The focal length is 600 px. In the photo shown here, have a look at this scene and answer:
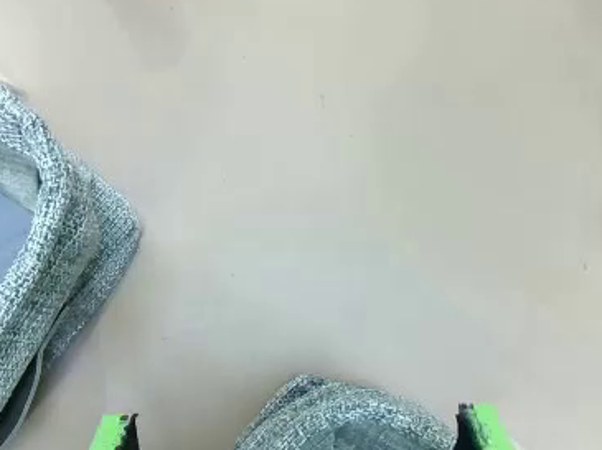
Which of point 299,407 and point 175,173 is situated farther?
point 175,173

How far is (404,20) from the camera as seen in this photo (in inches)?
12.29

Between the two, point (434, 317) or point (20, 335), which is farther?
point (434, 317)

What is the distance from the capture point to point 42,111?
26.8 cm

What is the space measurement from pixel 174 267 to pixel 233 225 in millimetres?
34

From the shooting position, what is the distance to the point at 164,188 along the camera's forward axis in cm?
27.1

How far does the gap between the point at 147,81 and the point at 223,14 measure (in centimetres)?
5.5

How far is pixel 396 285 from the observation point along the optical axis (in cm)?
28.1

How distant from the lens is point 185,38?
0.288 m

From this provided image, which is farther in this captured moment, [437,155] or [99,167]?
[437,155]

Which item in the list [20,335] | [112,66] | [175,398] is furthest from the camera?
[112,66]

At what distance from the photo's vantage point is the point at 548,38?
0.329m

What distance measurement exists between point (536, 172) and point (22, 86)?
27.3 cm

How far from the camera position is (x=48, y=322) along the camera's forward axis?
0.187 meters

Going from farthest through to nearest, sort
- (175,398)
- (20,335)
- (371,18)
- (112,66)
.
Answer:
(371,18)
(112,66)
(175,398)
(20,335)

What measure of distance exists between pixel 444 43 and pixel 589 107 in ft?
0.323

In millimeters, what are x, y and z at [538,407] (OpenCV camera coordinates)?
(124, 94, 282)

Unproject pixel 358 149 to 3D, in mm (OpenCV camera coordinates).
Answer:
(29, -38, 292)

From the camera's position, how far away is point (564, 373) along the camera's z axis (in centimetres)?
28.9

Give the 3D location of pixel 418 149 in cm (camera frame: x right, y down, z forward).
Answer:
(6.0, -3.9, 29.7)

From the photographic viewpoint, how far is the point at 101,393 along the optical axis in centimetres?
24.8

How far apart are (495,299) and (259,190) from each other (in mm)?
130

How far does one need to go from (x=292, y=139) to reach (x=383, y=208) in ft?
0.182
